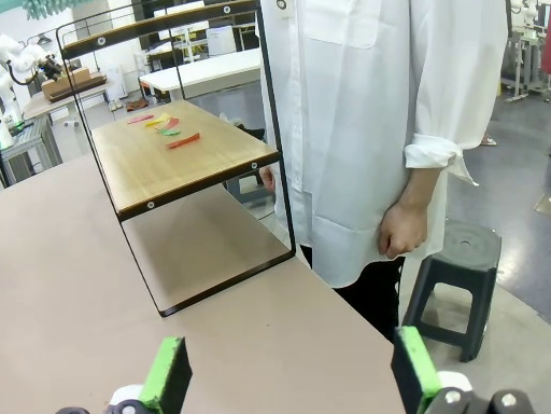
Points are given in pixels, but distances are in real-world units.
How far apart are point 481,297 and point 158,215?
0.999m

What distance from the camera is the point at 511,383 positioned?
1053mm

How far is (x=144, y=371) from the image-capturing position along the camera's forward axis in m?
0.400

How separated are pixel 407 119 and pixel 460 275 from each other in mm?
783

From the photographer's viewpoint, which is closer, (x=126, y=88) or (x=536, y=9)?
(x=536, y=9)

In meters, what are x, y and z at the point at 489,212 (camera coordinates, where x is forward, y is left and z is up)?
(1.911, -1.175, -0.019)

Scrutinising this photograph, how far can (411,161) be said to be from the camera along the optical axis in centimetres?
56.0

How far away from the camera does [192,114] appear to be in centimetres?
65.3

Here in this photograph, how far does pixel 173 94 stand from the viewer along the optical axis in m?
1.857

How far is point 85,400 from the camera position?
14.40 inches

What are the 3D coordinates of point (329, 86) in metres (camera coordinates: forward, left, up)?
(0.565, -0.082, 0.182)

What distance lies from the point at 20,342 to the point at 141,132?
1.280ft

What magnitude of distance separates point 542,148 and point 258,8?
117.61 inches

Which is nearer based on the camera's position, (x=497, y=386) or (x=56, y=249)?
(x=56, y=249)

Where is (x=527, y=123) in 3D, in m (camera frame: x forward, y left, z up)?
(2.946, -2.283, 0.789)

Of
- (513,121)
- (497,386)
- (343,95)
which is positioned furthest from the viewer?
(513,121)

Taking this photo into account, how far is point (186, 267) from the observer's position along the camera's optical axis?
55.6 cm

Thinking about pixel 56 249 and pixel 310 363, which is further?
pixel 56 249

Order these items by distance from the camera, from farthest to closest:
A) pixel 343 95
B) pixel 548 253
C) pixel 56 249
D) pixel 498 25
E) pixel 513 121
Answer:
pixel 513 121 → pixel 548 253 → pixel 56 249 → pixel 343 95 → pixel 498 25

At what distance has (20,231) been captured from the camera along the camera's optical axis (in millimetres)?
730

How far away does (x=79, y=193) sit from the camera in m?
0.845

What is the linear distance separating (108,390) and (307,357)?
0.231m

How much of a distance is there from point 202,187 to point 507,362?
1280mm
